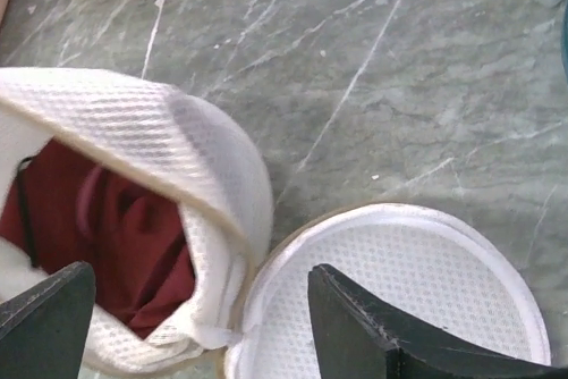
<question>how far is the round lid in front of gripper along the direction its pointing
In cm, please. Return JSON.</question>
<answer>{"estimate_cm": 6.9}</answer>
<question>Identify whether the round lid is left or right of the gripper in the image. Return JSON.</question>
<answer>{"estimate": "right"}</answer>
